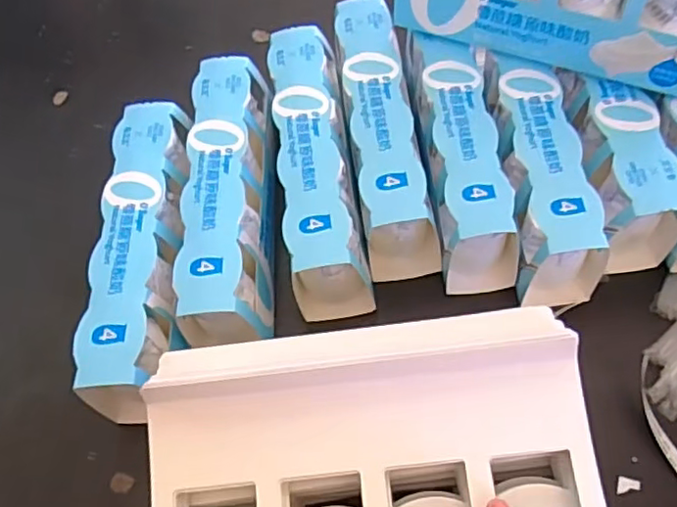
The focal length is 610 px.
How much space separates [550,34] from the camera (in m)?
0.519

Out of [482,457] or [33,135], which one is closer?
[482,457]

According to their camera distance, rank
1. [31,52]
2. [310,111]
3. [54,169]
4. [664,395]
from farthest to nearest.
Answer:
[31,52]
[54,169]
[310,111]
[664,395]

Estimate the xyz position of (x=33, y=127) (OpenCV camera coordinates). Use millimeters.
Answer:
(-336, -138, 692)

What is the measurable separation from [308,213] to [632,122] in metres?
0.280

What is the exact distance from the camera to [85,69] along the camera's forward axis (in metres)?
0.741

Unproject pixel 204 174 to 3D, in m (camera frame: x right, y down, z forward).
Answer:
(-0.113, -0.066, 0.523)

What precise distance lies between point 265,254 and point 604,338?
30.3 cm

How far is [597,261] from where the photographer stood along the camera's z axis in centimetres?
50.0

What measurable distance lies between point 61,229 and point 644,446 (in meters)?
0.562

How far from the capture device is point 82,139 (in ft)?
2.197

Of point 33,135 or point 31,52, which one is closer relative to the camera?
point 33,135

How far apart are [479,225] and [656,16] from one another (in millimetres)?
209

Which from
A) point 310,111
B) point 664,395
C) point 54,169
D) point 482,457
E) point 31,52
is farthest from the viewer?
point 31,52

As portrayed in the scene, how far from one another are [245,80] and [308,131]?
0.090 meters

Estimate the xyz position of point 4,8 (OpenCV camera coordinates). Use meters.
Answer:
(-0.428, -0.314, 0.811)

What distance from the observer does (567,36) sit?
1.682 feet

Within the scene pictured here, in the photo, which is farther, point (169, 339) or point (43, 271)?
point (43, 271)

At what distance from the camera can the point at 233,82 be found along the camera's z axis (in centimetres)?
57.3

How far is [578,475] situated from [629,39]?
0.340m

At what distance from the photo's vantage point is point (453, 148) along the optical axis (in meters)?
0.514

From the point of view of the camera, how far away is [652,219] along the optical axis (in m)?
0.526

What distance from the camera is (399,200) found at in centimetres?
49.1
